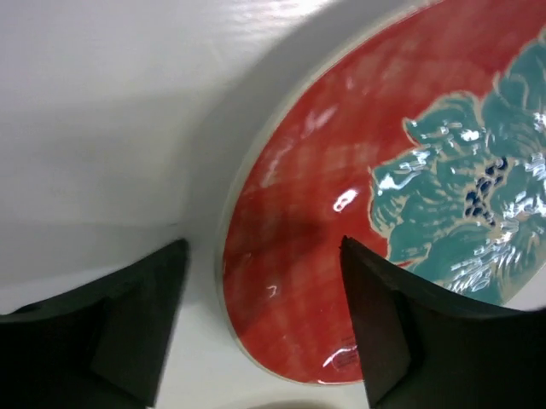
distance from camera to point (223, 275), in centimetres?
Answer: Roughly 14.1 cm.
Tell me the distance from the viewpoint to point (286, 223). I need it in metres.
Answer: Depth: 0.145 m.
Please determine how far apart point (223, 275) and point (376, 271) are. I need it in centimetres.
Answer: The distance is about 6.6 cm.
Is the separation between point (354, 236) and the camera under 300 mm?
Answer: yes
